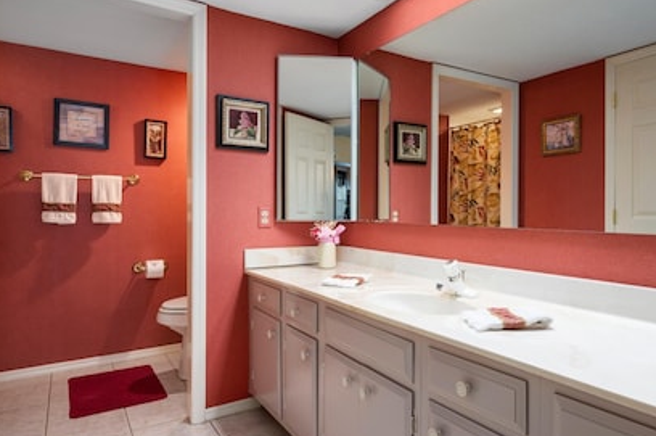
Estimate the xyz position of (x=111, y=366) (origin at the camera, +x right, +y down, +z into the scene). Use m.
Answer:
(-1.64, 1.15, 3.76)

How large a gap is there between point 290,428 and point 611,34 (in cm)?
220

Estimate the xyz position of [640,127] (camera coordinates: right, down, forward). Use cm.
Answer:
(96, -28, 117)

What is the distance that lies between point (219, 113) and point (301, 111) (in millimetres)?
487

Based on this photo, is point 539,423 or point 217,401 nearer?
point 539,423

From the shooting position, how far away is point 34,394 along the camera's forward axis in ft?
10.6

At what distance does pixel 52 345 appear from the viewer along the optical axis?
3639mm

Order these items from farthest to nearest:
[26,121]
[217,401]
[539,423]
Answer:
[26,121] → [217,401] → [539,423]

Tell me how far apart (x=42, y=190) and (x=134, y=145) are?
2.31 ft

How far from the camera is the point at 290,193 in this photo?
9.35ft

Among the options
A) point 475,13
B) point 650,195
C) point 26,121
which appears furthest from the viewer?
point 26,121

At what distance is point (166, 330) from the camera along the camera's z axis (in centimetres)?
399

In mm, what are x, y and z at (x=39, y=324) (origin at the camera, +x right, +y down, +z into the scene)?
(-2053, 770, 3601)

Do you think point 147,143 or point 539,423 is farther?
point 147,143

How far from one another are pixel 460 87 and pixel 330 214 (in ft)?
4.23

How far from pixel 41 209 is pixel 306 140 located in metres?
2.13

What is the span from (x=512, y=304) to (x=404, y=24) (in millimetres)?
1572

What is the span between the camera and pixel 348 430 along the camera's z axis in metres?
1.71

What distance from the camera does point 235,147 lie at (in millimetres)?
2710

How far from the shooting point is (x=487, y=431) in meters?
1.08

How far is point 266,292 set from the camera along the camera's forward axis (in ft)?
8.18

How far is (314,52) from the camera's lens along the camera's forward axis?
2.93m

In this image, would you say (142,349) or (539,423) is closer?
(539,423)
